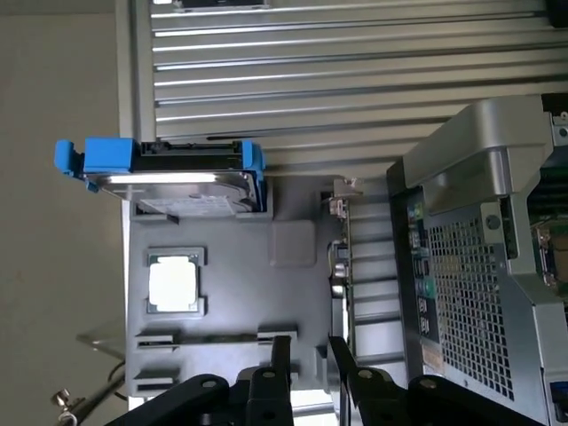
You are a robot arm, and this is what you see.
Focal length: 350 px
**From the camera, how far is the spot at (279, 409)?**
~81 mm

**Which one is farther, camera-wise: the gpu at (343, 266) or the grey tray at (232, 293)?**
the grey tray

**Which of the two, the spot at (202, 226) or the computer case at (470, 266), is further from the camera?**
the spot at (202, 226)

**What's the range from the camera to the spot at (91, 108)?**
~1231 mm

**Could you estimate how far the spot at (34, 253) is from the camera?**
~1178 mm

